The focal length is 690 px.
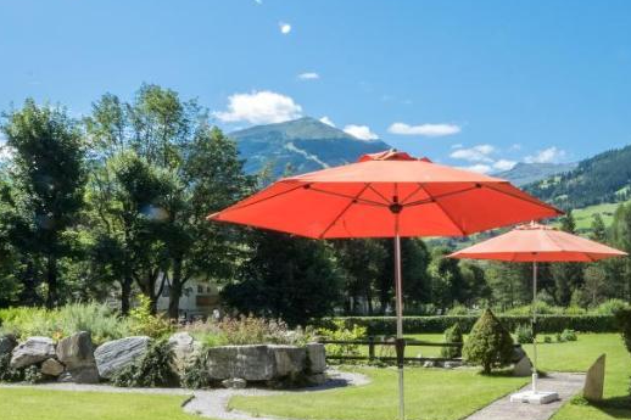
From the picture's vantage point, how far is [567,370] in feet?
45.7

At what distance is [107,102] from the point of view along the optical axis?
132 feet

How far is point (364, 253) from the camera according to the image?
4991 centimetres

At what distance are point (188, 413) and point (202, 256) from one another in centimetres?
2353

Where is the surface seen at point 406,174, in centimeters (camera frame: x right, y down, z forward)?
(66, -24, 487)

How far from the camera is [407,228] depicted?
6.91m

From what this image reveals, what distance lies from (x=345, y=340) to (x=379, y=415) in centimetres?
787

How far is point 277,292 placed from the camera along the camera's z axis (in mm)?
33036

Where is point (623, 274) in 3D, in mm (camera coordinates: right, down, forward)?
(29457, 6267, 61973)

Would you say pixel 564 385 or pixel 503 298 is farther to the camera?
pixel 503 298

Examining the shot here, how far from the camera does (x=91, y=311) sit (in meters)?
15.9

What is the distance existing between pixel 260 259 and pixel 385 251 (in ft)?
61.9

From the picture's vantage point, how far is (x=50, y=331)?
15.4 metres

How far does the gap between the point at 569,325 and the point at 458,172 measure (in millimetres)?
33835

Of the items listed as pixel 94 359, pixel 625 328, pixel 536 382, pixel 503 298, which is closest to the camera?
pixel 625 328

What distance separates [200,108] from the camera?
40.1 metres

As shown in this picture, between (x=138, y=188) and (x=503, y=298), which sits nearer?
(x=138, y=188)

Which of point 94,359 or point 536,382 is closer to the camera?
point 536,382

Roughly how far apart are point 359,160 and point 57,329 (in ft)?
36.9

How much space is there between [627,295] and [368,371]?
56.5 m

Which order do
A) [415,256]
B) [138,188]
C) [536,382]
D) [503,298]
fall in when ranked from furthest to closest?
[503,298], [415,256], [138,188], [536,382]

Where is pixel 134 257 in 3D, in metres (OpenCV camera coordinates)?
(-6.98, 1.97, 30.46)

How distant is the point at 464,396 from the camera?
1034 cm
